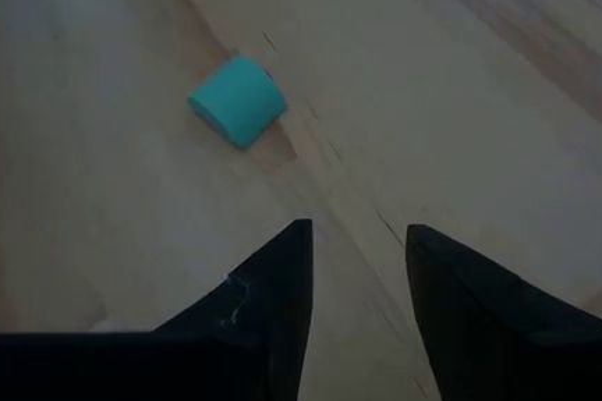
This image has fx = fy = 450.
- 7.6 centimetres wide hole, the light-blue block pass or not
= yes
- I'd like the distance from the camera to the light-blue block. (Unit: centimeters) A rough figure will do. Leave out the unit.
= 19
